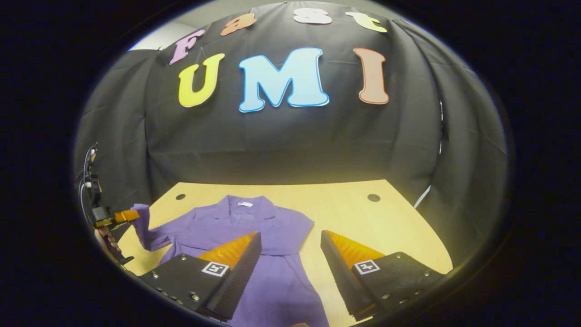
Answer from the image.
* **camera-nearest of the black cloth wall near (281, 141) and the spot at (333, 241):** spot at (333, 241)
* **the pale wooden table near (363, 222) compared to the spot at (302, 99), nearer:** pale wooden table near (363, 222)
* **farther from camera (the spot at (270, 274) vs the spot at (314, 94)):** spot at (314, 94)
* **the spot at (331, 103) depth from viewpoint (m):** 0.47
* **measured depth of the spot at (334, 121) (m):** 0.50
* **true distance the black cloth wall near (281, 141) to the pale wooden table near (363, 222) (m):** 0.44
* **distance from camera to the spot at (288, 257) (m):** 0.27
